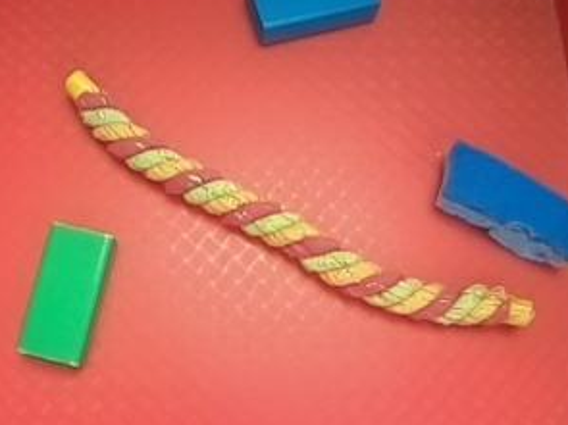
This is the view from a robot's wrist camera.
Point x=493, y=56 — depth?
(A) 35.4cm
(B) 65.7cm
(C) 122.1cm
=> (A) 35.4cm
Now determine: point x=330, y=108 or point x=60, y=320, which is farther from the camera?
(A) point x=60, y=320
(B) point x=330, y=108
=> (B) point x=330, y=108
Point x=0, y=235 vs point x=439, y=0: is the first one nearer the camera?
(A) No
(B) Yes
=> (B) Yes
Give an estimate of the distance between point x=439, y=0 and point x=353, y=399.
(A) 41.7cm
(B) 21.5cm
=> (B) 21.5cm
Compute the depth of point x=353, y=399 in camera coordinates.
(A) 17.0cm
(B) 29.9cm
=> (B) 29.9cm
the depth at point x=426, y=60?
(A) 34.9cm
(B) 74.0cm
(C) 16.5cm
=> (A) 34.9cm
